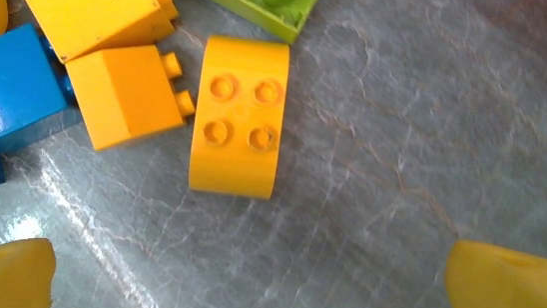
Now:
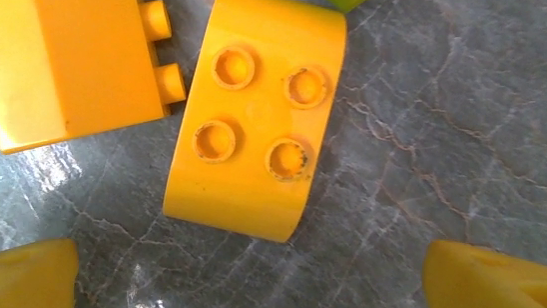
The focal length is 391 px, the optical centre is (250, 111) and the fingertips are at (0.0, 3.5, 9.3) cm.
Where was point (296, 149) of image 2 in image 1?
[265, 131]
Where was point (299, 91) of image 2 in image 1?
[263, 96]
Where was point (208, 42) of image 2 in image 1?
[204, 74]
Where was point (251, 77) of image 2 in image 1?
[232, 91]
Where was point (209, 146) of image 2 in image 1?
[212, 136]
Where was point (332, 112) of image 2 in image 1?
[288, 107]
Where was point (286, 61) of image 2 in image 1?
[253, 78]
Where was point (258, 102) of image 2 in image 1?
[238, 106]
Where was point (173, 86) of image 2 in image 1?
[186, 104]
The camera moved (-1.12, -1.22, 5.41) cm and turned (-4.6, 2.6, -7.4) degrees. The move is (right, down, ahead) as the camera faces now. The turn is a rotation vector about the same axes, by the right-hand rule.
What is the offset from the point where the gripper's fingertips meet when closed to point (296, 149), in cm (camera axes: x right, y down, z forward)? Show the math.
Match in image 1: (265, 131)
Lens distortion: small
With the camera's turn undone = (265, 131) rotated by (4.6, -2.6, 7.4) degrees = (247, 100)
Disparity in x = 247 − 296 = -49 px
Pixels from centre = 247 − 250 = -3 px
Depth = (focal length × move right − pixels from centre × move ahead) / disparity = (391 × (-1.12) − (-3) × 5.41) / (-49) = (-437.92 − (-16.23)) / (-49) = -421.69 / (-49) = 8.6 cm
Right of the camera = (x − centre x) × depth / focal length = (296 − 250) × 8.6 / 391 = 1.0 cm
Down from the camera = (y − centre y) × depth / focal length = (149 − 111) × 8.6 / 391 = 0.8 cm
Offset = (right, down, depth) − fingertips = (1.0, 0.8, 8.6) − (0.0, 3.5, 9.3) = (1.0, -2.7, -0.7) cm
Between the fingers? no
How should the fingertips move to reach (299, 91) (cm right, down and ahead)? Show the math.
Match in image 1: (263, 96)
Lens distortion: small
With the camera's turn undone = (263, 96) rotated by (4.6, -2.6, 7.4) degrees = (249, 65)
Disparity in x = 249 − 299 = -50 px
Pixels from centre = 249 − 250 = -1 px
Depth = (focal length × move right − pixels from centre × move ahead) / disparity = (391 × (-1.12) − (-1) × 5.41) / (-50) = (-437.92 − (-5.41)) / (-50) = -432.51 / (-50) = 8.7 cm
Right of the camera = (x − centre x) × depth / focal length = (299 − 250) × 8.7 / 391 = 1.1 cm
Down from the camera = (y − centre y) × depth / focal length = (91 − 111) × 8.7 / 391 = -0.4 cm
Offset = (right, down, depth) − fingertips = (1.1, -0.4, 8.7) − (0.0, 3.5, 9.3) = (1.1, -3.9, -0.6) cm
Between the fingers? no
